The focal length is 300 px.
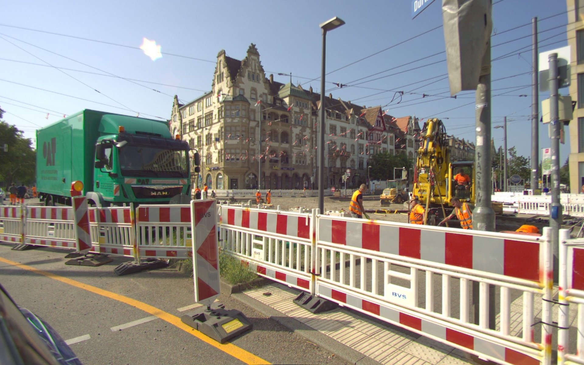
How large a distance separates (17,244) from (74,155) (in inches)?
107

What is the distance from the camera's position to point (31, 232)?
33.9 feet

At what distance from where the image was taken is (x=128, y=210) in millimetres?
5590

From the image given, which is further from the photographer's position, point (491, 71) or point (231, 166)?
point (231, 166)

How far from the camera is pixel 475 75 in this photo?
2127 mm

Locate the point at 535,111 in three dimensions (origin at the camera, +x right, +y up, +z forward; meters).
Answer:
(17.70, 4.89, 21.70)

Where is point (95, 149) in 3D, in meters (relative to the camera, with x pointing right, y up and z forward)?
(-5.35, 0.86, 8.48)

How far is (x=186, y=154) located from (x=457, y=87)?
812cm

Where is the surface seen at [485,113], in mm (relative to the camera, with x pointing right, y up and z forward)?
(1592, 527, 2434)

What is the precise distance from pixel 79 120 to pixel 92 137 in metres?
0.68

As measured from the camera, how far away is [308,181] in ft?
191

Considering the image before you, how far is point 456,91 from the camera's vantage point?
2.29m

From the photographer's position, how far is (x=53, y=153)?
1063 centimetres

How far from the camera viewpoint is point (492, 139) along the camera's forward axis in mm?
2402

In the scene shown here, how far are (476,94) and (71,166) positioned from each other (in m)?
10.7

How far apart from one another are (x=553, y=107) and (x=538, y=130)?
71.6 feet

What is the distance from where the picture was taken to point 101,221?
6021mm

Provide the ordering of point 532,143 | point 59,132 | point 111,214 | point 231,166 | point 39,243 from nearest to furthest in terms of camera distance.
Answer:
1. point 111,214
2. point 39,243
3. point 59,132
4. point 532,143
5. point 231,166

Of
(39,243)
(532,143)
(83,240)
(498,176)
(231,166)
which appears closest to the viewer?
(498,176)

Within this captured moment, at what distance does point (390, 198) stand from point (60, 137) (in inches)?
1285

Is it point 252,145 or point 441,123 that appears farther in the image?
point 252,145

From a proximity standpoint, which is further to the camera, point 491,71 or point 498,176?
point 498,176

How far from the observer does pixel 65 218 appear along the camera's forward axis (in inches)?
273
